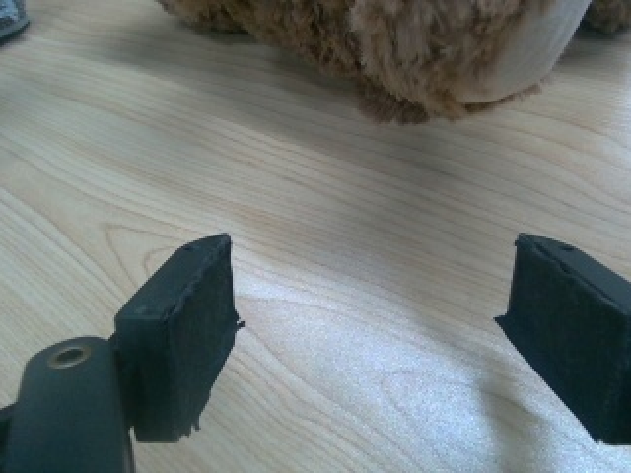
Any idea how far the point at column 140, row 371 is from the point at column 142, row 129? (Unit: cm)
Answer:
18.4 centimeters
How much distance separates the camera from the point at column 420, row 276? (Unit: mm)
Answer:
135 millimeters
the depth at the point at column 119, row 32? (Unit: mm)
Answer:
310 millimeters
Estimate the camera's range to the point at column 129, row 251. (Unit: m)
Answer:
0.167 meters
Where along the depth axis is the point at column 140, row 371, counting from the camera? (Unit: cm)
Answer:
6.6 centimeters
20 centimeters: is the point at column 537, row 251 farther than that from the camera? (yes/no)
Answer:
no
